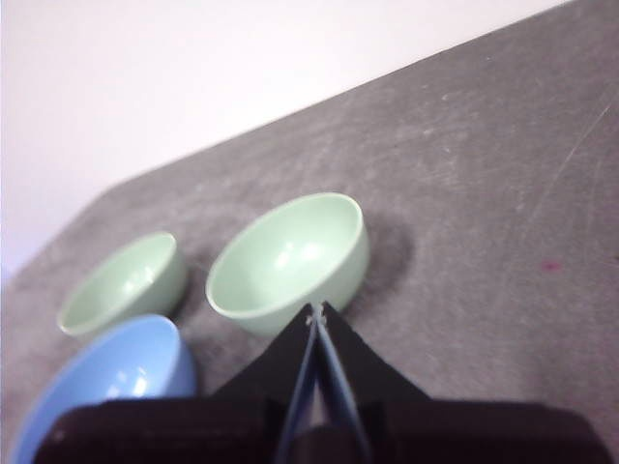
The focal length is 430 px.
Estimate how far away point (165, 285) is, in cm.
42.1
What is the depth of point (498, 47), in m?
0.600
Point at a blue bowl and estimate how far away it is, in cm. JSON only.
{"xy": [140, 360], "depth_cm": 36.7}
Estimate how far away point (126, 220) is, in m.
0.797
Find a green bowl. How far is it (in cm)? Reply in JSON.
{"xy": [302, 253], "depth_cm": 40.1}
